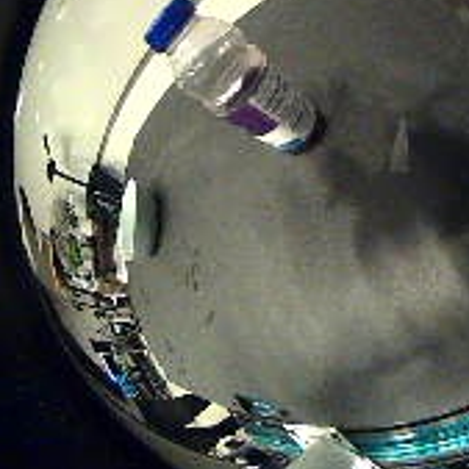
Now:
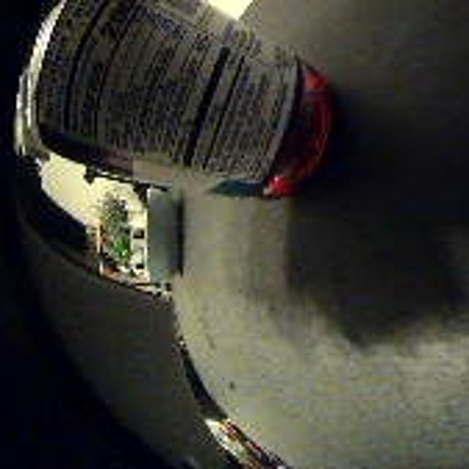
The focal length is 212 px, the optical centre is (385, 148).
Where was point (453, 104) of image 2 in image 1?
[330, 127]
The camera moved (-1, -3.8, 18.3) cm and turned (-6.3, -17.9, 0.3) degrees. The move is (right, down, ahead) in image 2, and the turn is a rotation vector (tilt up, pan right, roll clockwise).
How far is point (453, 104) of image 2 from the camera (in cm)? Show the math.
In image 1: (330, 127)
Lens distortion: small
With the camera's turn undone = (330, 127) rotated by (6.3, 17.9, -0.3) degrees = (397, 104)
Parallax in x = 397 − 453 = -56 px
Pixels from centre = 397 − 385 = 12 px
Depth = (focal length × move right − pixels from centre × move ahead) / parallax = (212 × (-1) − 12 × 18.3) / (-56) = (-212 − 219.6) / (-56) = -431.6 / (-56) = 7.7 cm
